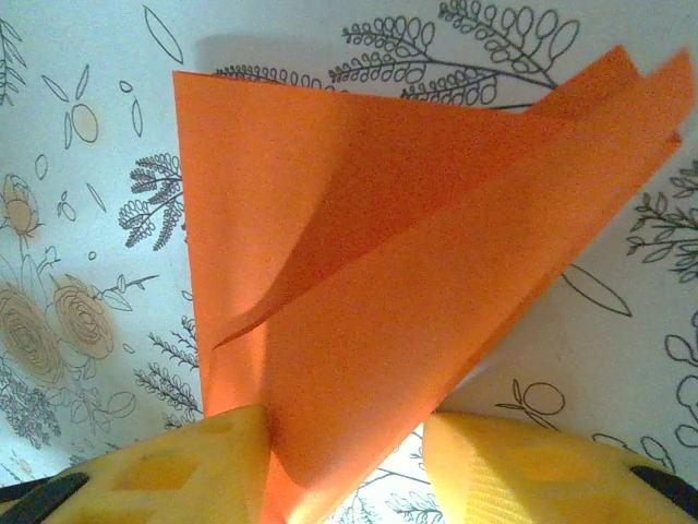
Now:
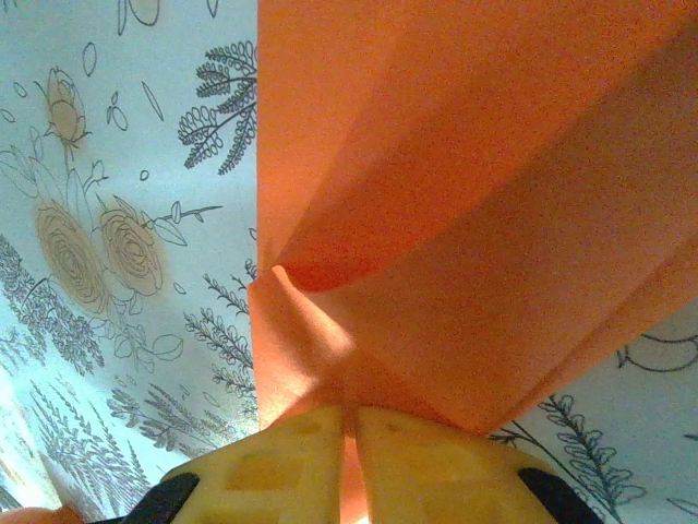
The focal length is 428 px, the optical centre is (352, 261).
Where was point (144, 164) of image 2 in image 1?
[91, 246]
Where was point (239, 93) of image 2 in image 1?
[163, 189]
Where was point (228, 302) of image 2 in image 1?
[171, 355]
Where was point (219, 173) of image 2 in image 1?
[154, 249]
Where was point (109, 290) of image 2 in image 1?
[64, 359]
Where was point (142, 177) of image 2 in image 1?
[90, 257]
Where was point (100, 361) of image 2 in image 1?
[57, 430]
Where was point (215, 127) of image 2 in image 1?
[147, 214]
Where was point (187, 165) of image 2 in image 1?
[127, 245]
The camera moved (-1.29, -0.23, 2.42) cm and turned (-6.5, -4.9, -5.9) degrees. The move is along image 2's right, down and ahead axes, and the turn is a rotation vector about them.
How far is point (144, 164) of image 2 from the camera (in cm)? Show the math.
Match in image 1: (91, 246)
Lens distortion: small
Without the rotation = (91, 246) rotated by (6.5, 4.9, 5.9) degrees = (141, 175)
Disparity in y = 175 - 164 = 11 px
Pixels from centre = 175 - 261 = -86 px
Depth = (focal length * move down - pixels from centre * move ahead) / disparity = (428 * (-0.23) - (-86) * 2.42) / 11 = (-98.44 - (-208.12)) / 11 = 109.68 / 11 = 10.0 cm
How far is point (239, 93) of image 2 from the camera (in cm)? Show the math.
Match in image 1: (163, 189)
Lens distortion: small
Without the rotation = (163, 189) rotated by (6.5, 4.9, 5.9) degrees = (211, 124)
Disparity in y = 124 - 93 = 31 px
Pixels from centre = 124 - 261 = -137 px
Depth = (focal length * move down - pixels from centre * move ahead) / disparity = (428 * (-0.23) - (-137) * 2.42) / 31 = (-98.44 - (-331.54)) / 31 = 233.1 / 31 = 7.5 cm
